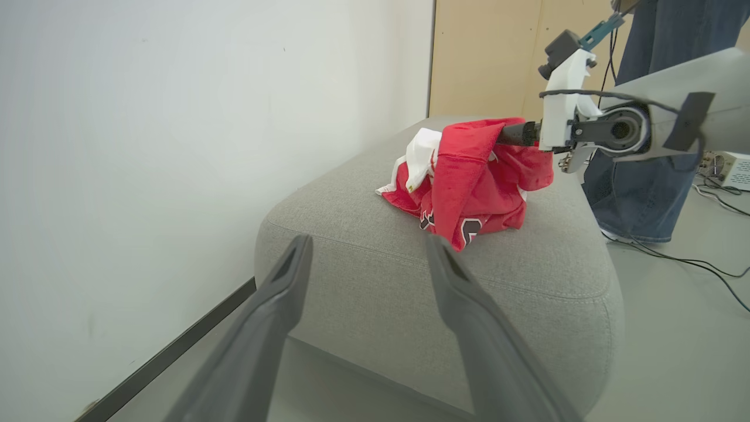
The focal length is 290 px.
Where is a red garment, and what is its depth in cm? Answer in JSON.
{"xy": [467, 203], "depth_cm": 31.1}
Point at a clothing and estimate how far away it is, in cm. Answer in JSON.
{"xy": [683, 30], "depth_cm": 70.1}
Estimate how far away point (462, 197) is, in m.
0.30
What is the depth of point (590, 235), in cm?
37.8
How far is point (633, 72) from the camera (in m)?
0.84
